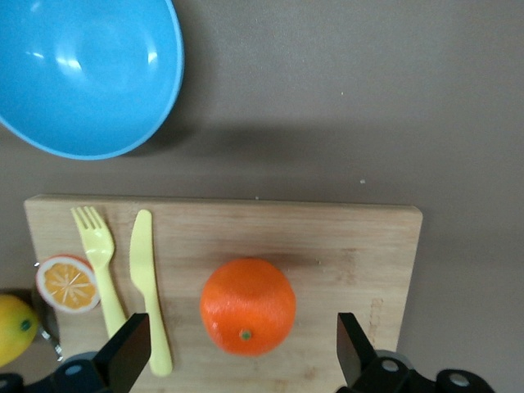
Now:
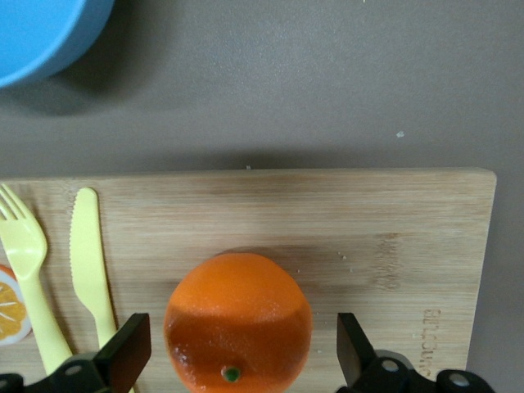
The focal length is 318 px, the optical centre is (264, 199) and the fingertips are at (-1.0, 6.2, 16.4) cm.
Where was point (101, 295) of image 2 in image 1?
[149, 282]
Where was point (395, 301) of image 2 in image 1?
[353, 292]
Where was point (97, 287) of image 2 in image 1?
[147, 277]
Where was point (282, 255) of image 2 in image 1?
[278, 259]
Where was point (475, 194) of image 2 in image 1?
[408, 225]
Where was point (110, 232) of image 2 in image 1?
[159, 240]
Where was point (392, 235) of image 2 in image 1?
[352, 249]
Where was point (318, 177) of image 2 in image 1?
[305, 209]
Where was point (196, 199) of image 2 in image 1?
[221, 220]
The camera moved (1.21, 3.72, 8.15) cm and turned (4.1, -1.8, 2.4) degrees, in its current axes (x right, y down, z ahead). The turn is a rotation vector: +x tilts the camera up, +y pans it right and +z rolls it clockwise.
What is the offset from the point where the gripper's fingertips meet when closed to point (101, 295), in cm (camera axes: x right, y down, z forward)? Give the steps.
Same point in image 1: (149, 282)
Lens distortion: small
With the camera's turn undone = (149, 282) rotated by (-4.1, 1.8, -2.4) degrees = (162, 310)
Disparity in x = 162 - 101 = 61 px
Pixels from centre = 162 - 264 = -102 px
Depth = (focal length · move right - pixels from centre · move ahead) / disparity = (318 · 1.21 - (-102) · 8.15) / 61 = (384.78 - (-831.3)) / 61 = 1216.08 / 61 = 19.9 cm
Right of the camera ≈ -10.3 cm
Down from the camera ≈ 6.0 cm
From the fingertips = (right, down, depth) - fingertips = (-10.3, 6.0, 19.9) - (-1.0, 6.2, 16.4) = (-9.3, -0.2, 3.5) cm
Between the fingers? no
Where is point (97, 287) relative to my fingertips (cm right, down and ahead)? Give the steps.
Same point in image 1: (147, 277)
Lens distortion: small
With the camera's turn undone = (147, 277) rotated by (-4.1, 1.8, -2.4) degrees = (160, 305)
Disparity in x = 160 - 97 = 63 px
Pixels from centre = 160 - 264 = -104 px
Depth = (focal length · move right - pixels from centre · move ahead) / disparity = (318 · 1.21 - (-104) · 8.15) / 63 = (384.78 - (-847.6)) / 63 = 1232.38 / 63 = 19.6 cm
Right of the camera = (x - centre x) · depth / focal length = (97 - 264) · 19.6 / 318 = -10.3 cm
Down from the camera = (y - centre y) · depth / focal length = (287 - 199) · 19.6 / 318 = 5.4 cm
From the fingertips = (right, down, depth) - fingertips = (-10.3, 5.4, 19.6) - (-1.0, 6.2, 16.4) = (-9.3, -0.8, 3.2) cm
Between the fingers? no
